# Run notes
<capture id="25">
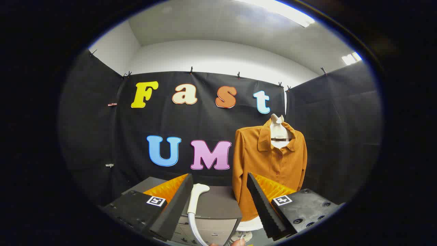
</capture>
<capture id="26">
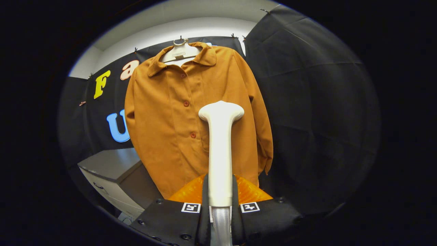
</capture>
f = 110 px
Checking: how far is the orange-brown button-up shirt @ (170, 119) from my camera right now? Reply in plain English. The camera's distance to the orange-brown button-up shirt @ (170, 119) comes out to 27.8 cm.
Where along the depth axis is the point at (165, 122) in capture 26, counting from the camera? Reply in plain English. In camera coordinates, the point at (165, 122) in capture 26 has a depth of 27.5 cm.
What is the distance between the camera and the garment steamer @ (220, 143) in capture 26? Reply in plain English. As far as I can tell, the garment steamer @ (220, 143) in capture 26 is 14.1 cm from the camera.
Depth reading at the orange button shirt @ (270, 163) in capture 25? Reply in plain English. The orange button shirt @ (270, 163) in capture 25 appears at a camera distance of 42.1 cm.
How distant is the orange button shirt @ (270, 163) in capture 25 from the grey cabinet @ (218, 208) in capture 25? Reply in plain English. The estimated distance from the orange button shirt @ (270, 163) in capture 25 to the grey cabinet @ (218, 208) in capture 25 is 30.6 cm.
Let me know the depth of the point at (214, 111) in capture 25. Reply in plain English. Relative to the camera, the point at (214, 111) in capture 25 sits at a depth of 97.6 cm.
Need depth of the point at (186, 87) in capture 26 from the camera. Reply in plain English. The camera is separated from the point at (186, 87) in capture 26 by 28.1 cm.
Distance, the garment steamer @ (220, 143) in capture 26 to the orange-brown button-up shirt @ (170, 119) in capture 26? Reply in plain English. The segment joining the garment steamer @ (220, 143) in capture 26 and the orange-brown button-up shirt @ (170, 119) in capture 26 has a length of 19.7 cm.
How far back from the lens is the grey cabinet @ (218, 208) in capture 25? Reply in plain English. Along the camera's viewing axis, the grey cabinet @ (218, 208) in capture 25 is 33.9 cm out.
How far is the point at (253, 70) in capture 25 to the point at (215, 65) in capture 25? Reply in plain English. Measured in 3D, the distance from the point at (253, 70) in capture 25 to the point at (215, 65) in capture 25 is 44.8 cm.
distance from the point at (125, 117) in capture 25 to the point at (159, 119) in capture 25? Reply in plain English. The vector from the point at (125, 117) in capture 25 to the point at (159, 119) in capture 25 has a length of 39.4 cm.
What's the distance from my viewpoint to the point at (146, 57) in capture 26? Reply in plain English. The picture puts the point at (146, 57) in capture 26 at a depth of 66.5 cm.
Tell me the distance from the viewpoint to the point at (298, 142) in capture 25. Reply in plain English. Measured from the camera, the point at (298, 142) in capture 25 is 44.6 cm away.
